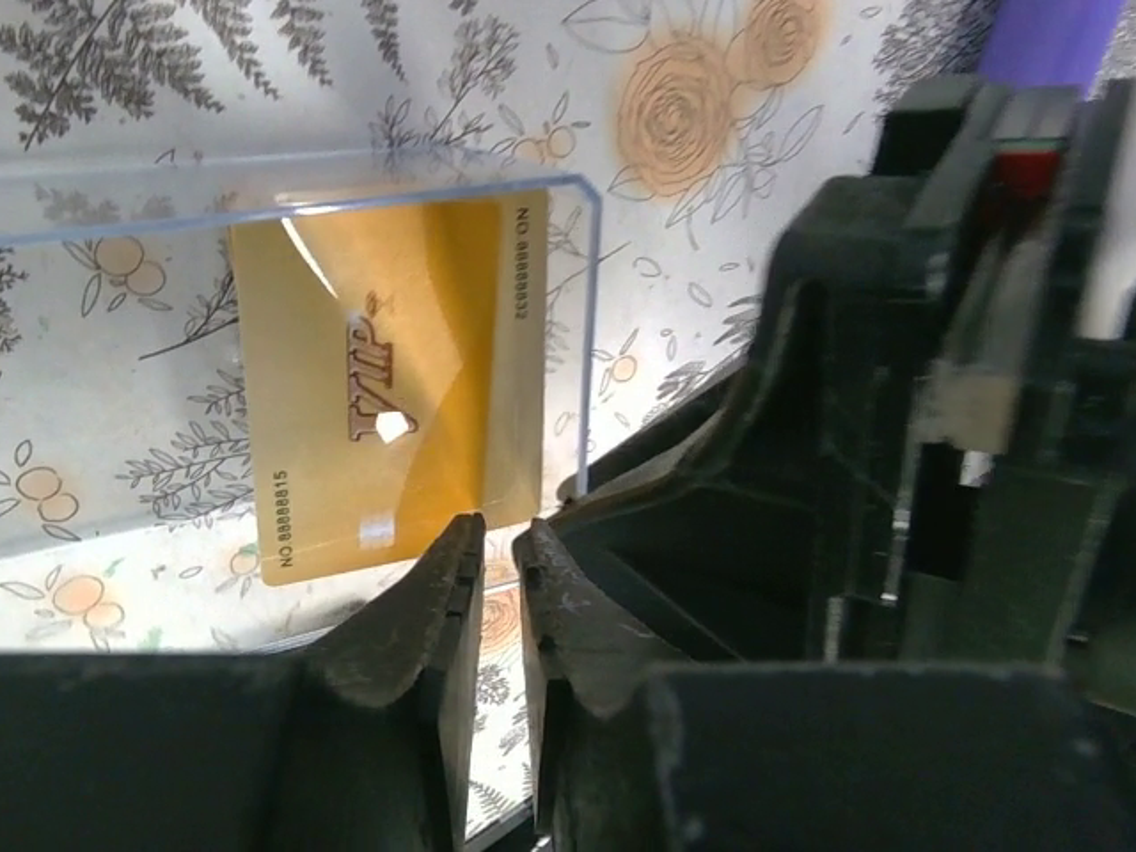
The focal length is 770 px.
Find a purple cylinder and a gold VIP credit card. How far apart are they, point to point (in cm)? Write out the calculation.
Purple cylinder: at (1051, 34), depth ≈ 23.2 cm
Gold VIP credit card: at (393, 293), depth ≈ 15.6 cm
Offset across the image ≈ 21.3 cm
Depth offset = 23.2 - 15.6 = 7.6 cm
Total distance = sqrt(offset across the image^2 + depth offset^2) = sqrt(21.3^2 + 7.6^2) = 22.6 cm
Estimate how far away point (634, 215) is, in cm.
22.7
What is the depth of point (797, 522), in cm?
11.7
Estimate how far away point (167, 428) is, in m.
0.195
